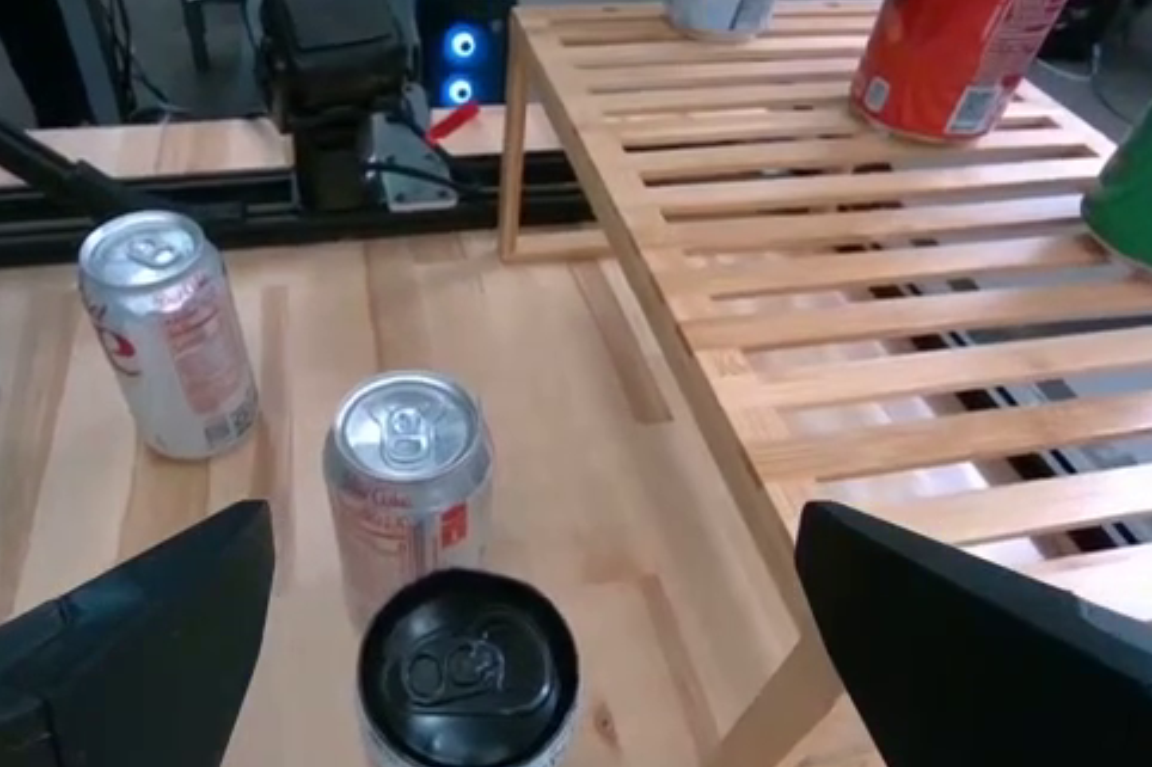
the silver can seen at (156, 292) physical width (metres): 0.062
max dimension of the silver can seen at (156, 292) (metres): 0.128
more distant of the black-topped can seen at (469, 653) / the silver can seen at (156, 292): silver can
